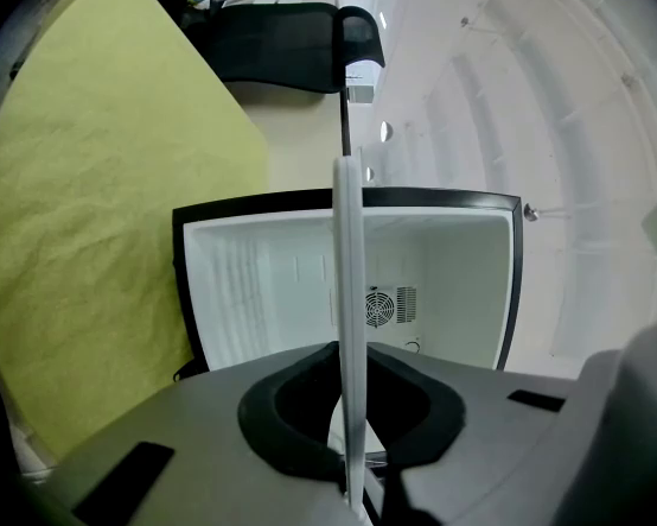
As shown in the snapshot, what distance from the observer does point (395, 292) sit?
15.19 inches

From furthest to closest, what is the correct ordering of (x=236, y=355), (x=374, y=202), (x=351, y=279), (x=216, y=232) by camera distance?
(x=236, y=355)
(x=216, y=232)
(x=374, y=202)
(x=351, y=279)

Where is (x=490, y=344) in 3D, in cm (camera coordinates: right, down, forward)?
(23.9, 12.8, 19.5)

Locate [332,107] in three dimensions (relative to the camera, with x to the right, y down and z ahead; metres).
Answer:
(0.003, -0.551, 0.509)

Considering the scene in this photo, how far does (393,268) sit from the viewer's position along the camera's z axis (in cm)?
38.1

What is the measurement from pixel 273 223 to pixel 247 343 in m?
0.21

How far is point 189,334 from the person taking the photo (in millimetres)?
204

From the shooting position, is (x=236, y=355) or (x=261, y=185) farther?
(x=261, y=185)

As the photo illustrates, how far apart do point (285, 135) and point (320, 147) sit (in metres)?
0.13

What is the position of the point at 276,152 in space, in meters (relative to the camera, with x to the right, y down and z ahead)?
(-0.178, -0.364, 0.530)

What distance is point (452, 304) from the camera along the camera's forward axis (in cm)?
29.4

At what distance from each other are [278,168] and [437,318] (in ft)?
2.05

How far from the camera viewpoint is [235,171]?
35.5 cm

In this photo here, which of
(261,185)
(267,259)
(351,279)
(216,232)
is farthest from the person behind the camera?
(261,185)

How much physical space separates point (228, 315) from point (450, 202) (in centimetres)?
32.5

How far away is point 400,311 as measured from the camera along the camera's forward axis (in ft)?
1.28

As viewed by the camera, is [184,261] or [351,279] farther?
[184,261]

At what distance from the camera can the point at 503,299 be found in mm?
177

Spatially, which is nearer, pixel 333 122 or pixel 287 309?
pixel 287 309

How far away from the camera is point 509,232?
0.16 meters

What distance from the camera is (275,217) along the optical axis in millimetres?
177

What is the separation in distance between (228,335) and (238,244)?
13.7 cm

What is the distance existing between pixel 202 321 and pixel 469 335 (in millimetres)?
406
